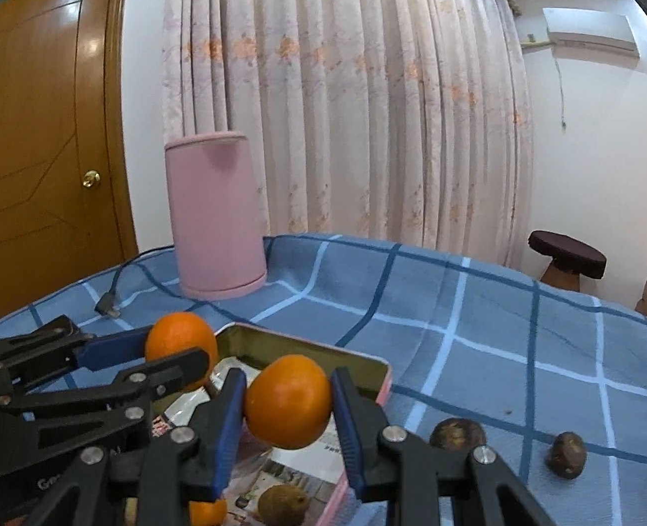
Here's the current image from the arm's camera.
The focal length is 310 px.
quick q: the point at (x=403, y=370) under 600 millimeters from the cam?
Yes

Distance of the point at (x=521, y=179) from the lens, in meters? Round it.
Depth: 1.92 meters.

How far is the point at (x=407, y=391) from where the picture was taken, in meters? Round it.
The point at (x=407, y=391) sits about 0.24 meters away.

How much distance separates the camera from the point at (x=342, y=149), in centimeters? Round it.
It's 122 centimeters away.

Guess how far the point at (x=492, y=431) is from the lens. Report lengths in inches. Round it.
That's 8 inches.

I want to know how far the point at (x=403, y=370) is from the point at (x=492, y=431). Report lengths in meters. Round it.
Around 0.11 meters, point to point.

